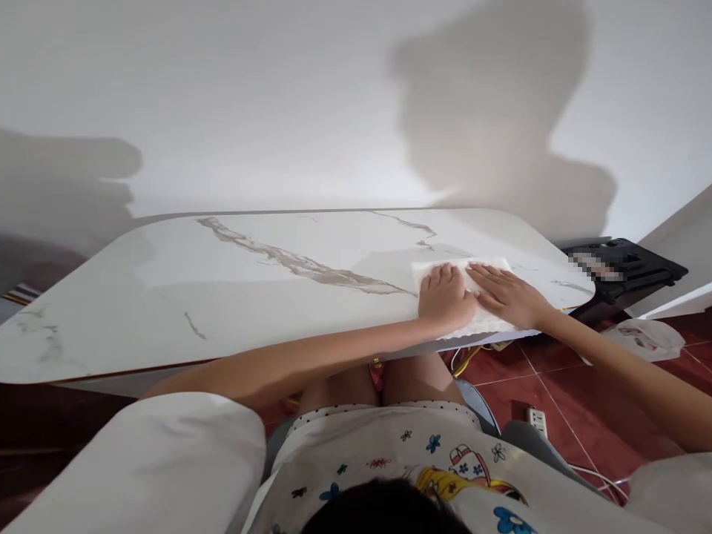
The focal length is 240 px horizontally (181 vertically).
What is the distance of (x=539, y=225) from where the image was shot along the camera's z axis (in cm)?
69.5

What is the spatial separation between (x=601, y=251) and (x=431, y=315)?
0.885m

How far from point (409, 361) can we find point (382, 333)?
384mm

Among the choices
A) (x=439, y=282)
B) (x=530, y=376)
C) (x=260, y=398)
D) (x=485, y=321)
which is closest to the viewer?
(x=260, y=398)

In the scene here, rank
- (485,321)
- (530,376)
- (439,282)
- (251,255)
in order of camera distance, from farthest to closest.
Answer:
(530,376) > (251,255) > (439,282) > (485,321)

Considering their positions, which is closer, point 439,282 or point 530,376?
point 439,282

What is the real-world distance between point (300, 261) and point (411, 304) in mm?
222

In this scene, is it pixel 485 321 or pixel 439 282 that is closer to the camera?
pixel 485 321

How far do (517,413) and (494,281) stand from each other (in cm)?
103.8

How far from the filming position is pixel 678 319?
3.705 ft

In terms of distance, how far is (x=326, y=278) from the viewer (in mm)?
414

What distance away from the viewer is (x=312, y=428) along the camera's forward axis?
44.2 cm

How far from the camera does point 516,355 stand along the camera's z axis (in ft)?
3.442

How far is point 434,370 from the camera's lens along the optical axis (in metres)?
0.512

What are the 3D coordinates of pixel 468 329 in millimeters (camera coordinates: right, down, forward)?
(145, 111, 284)

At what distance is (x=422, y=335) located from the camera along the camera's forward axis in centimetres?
25.3

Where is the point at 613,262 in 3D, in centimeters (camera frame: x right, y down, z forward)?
(82.0, -2.1, 57.2)

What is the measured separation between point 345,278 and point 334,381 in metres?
0.311

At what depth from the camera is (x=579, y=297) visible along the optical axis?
31.4 cm

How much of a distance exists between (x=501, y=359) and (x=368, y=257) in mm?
1136

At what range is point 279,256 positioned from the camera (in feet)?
1.561

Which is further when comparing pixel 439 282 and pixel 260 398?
pixel 439 282

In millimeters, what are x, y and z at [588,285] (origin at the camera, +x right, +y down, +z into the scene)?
(414, 46, 332)
